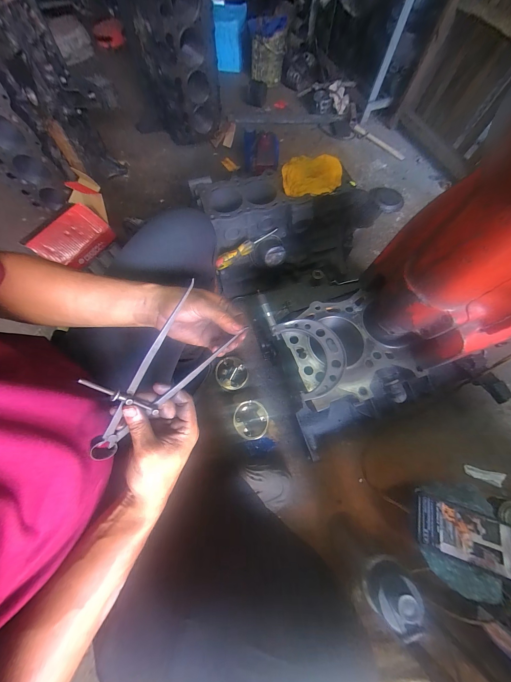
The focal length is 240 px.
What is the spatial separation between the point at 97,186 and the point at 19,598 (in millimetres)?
902

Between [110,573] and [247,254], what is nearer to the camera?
[110,573]

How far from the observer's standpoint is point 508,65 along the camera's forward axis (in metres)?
0.76

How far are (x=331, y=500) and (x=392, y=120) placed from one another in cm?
147.0

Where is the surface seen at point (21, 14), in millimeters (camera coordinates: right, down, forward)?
(-647, -902, 582)

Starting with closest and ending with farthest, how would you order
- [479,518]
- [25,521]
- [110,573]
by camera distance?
[25,521] → [110,573] → [479,518]

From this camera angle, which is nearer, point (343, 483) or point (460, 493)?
point (460, 493)

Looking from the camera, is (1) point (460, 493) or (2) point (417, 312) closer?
(2) point (417, 312)

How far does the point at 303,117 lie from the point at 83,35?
4.885 ft

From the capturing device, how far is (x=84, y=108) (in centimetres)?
77.5

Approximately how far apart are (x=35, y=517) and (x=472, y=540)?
2.008 ft

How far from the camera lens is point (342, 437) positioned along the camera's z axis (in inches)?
26.35

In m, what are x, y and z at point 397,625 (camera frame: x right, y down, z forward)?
(0.197, 0.392, 0.367)

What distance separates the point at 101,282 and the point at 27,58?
3.100 feet

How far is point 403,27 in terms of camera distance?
819 mm

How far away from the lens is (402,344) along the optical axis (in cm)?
41.8

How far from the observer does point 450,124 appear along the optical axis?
0.94 meters

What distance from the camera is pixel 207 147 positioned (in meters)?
1.04

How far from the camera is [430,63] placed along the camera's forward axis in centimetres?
85.7

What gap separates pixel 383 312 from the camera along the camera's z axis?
15.30 inches

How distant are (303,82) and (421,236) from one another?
137.9 centimetres

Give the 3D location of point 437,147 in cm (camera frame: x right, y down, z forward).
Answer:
(74.0, -80.1, 96.5)

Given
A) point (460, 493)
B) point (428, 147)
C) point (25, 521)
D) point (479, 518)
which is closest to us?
point (25, 521)
